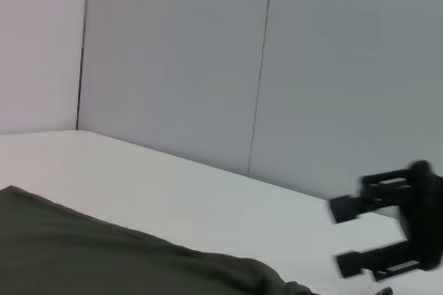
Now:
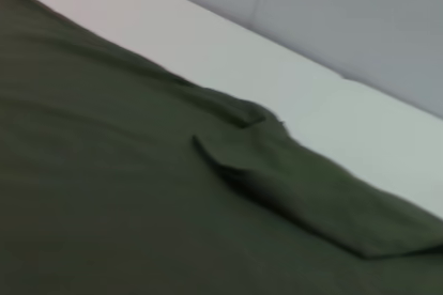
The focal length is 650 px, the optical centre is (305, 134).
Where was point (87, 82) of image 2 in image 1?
[90, 275]
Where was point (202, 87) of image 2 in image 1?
[205, 253]
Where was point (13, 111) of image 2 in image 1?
out of view
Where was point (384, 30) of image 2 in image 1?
[378, 157]
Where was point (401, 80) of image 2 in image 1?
hidden
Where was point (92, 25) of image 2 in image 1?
[92, 208]
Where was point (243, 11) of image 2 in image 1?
[239, 161]
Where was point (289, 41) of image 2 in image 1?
[288, 182]
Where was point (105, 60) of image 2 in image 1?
[107, 245]
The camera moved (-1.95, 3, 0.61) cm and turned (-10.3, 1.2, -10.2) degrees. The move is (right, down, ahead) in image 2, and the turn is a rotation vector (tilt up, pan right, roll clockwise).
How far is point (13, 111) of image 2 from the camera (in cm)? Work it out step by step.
Match in image 1: out of view, so can't triangulate
Depth ≈ 49.9 cm
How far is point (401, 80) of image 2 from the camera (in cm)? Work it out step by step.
Match in image 1: hidden, so can't triangulate
Depth ≈ 93.6 cm
